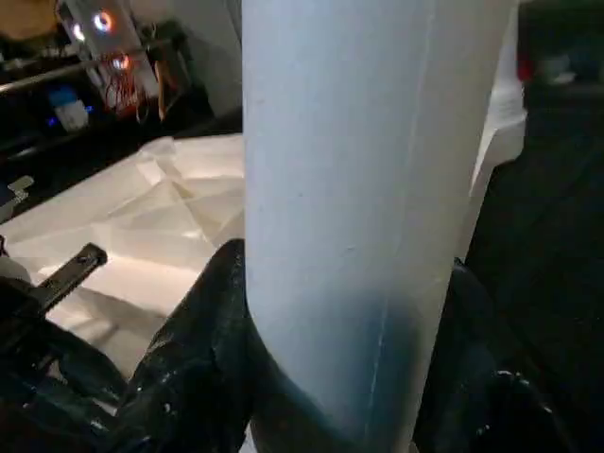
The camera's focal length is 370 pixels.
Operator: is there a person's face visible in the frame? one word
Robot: No
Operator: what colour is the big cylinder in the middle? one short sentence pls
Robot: The cylinder is white.
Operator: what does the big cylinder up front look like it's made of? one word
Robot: Plastic
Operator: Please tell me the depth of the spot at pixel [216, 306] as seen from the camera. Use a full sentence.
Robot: From the lens, the spot at pixel [216, 306] is about 65 mm away.
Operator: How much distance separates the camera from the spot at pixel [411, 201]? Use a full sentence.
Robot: Looking through the camera, the spot at pixel [411, 201] is about 52 mm away.
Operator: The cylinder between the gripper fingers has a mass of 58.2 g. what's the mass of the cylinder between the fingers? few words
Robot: 58.2 g
